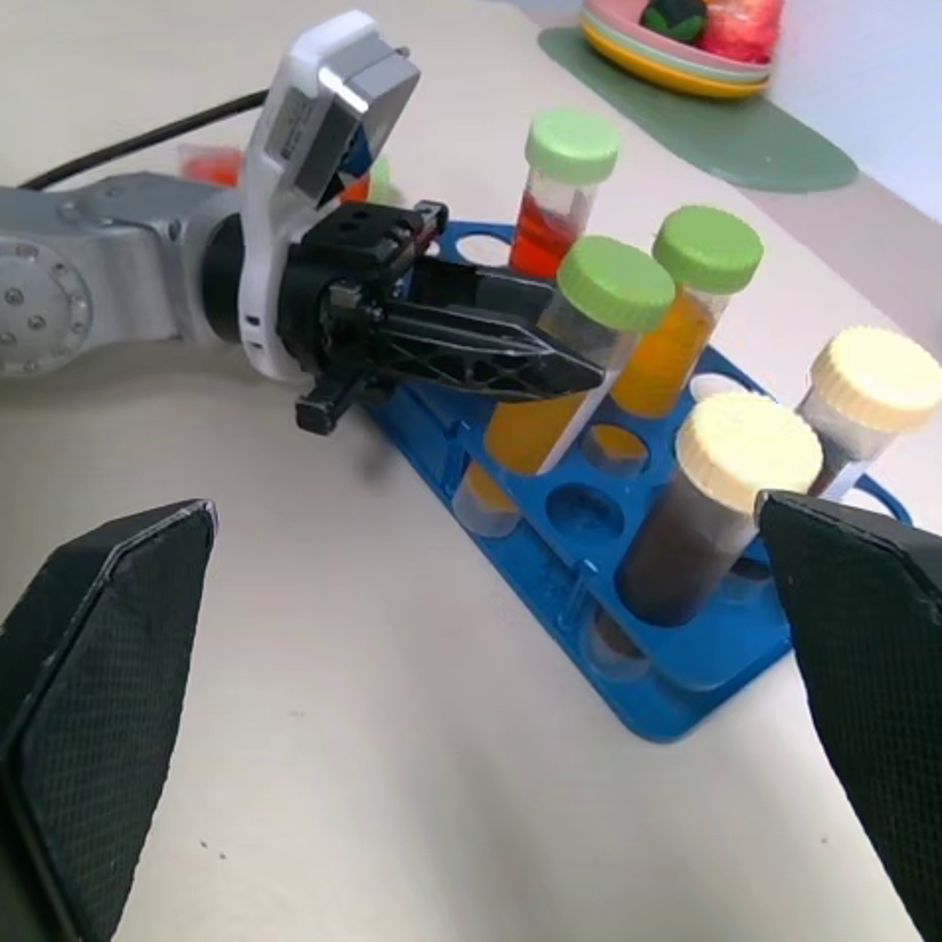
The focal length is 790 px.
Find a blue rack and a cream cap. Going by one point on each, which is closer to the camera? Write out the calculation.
Blue rack: at (582, 511), depth ≈ 27.8 cm
Cream cap: at (747, 446), depth ≈ 20.7 cm
Compare the depths: 20.7 < 27.8
Closer to the camera: cream cap
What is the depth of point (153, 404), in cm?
31.9
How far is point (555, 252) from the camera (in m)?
0.327
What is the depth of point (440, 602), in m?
0.285
